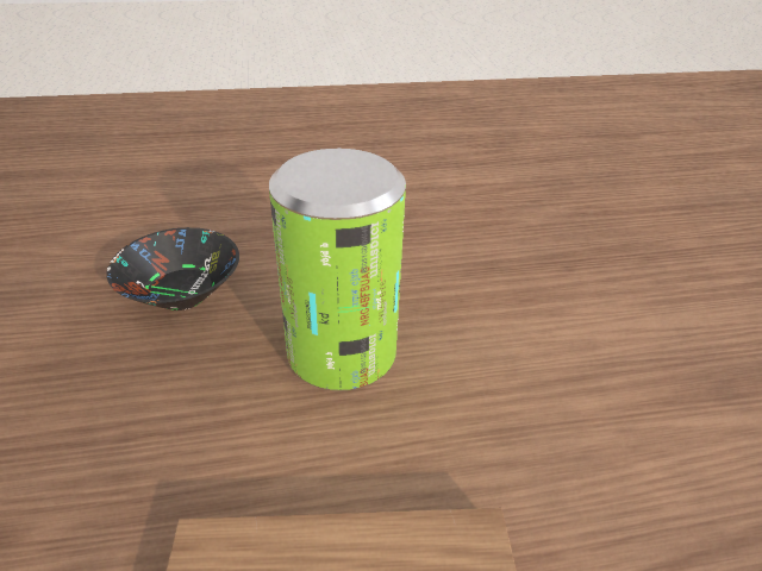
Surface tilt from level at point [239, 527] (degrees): 0
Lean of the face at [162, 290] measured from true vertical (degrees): 90
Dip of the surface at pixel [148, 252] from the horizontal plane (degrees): 48
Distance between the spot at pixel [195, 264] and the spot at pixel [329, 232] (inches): 7
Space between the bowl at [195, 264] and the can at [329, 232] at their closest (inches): 2
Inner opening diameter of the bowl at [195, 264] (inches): 3
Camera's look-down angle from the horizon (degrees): 38
